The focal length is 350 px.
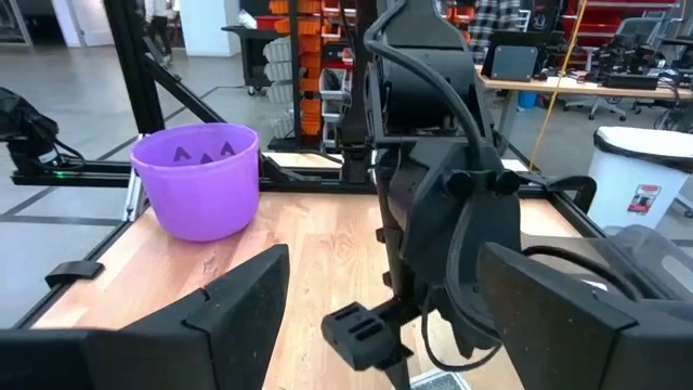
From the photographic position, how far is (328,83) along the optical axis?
2416mm

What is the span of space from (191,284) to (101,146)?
292.7cm

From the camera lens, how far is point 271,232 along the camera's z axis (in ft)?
1.797

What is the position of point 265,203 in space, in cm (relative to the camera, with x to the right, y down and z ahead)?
(-14.6, 1.0, 62.1)

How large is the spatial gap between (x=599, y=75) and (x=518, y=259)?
2.814 metres

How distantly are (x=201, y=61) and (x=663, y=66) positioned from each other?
5.284 m

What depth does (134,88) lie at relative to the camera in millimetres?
556

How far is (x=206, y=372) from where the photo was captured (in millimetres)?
58

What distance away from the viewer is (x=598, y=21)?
432.7 cm

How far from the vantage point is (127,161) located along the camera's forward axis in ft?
2.320

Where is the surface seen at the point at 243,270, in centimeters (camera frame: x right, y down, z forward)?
(-2.5, 1.7, 8.4)

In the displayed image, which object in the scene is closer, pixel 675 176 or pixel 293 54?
pixel 675 176

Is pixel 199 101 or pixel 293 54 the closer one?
pixel 199 101

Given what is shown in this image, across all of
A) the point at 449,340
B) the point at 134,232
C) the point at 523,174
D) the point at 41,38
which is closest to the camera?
the point at 449,340

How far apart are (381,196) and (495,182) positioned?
0.095m

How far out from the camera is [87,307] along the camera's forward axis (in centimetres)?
40.6

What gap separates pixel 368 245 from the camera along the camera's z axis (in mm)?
525
